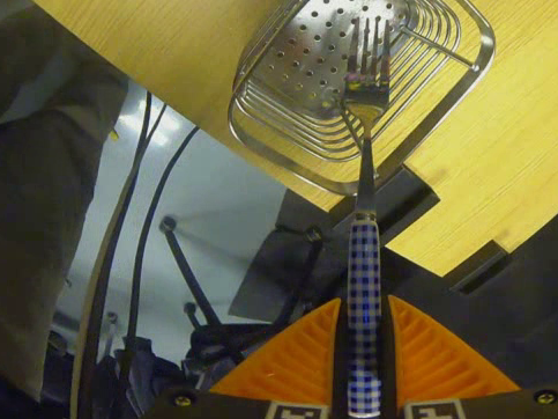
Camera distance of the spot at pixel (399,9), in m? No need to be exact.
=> I'd say 0.19 meters.
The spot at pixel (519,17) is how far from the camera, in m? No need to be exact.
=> About 0.18 meters.
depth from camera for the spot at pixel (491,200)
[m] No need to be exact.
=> About 0.30 meters.
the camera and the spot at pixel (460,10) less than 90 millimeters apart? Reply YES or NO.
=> NO
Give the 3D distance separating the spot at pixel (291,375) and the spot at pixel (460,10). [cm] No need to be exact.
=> It's about 25 centimeters.
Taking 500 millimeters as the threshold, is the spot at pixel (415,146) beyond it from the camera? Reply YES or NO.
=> NO
